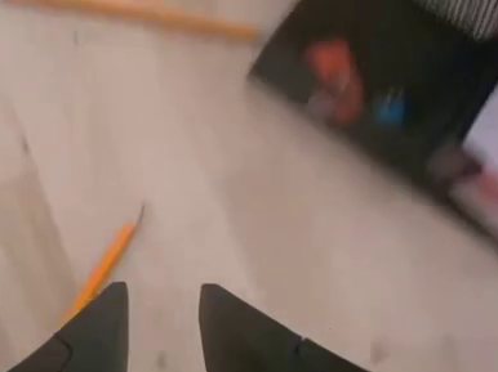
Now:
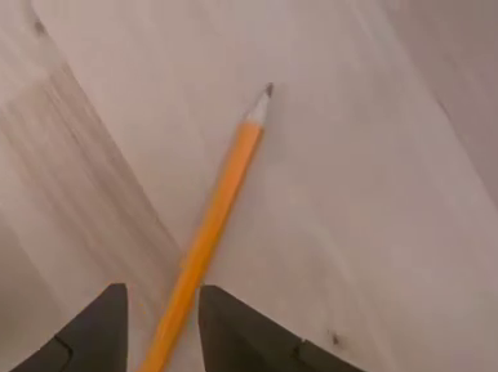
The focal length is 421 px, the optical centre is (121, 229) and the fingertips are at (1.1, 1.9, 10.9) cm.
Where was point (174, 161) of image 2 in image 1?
[85, 235]
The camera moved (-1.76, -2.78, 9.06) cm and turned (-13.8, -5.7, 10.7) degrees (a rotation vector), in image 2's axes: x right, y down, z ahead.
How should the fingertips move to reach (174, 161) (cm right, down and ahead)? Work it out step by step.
Same point in image 1: (85, 235)
Lens distortion: small
Corrected for the turn = (85, 235) rotated by (13.8, 5.7, -10.7) degrees = (119, 135)
Parallax in x = 119 - 174 = -55 px
Pixels from centre = 119 - 121 = -2 px
Depth = (focal length * move right - pixels from centre * move ahead) / parallax = (421 * (-1.76) - (-2) * 9.06) / (-55) = (-740.96 - (-18.12)) / (-55) = -722.84 / (-55) = 13.1 cm
Right of the camera = (x - centre x) * depth / focal length = (174 - 121) * 13.1 / 421 = 1.6 cm
Down from the camera = (y - centre y) * depth / focal length = (161 - 229) * 13.1 / 421 = -2.1 cm
Offset = (right, down, depth) - fingertips = (1.6, -2.1, 13.1) - (1.1, 1.9, 10.9) = (0.5, -4.0, 2.2) cm
Would the fingertips close on that exact spot? no
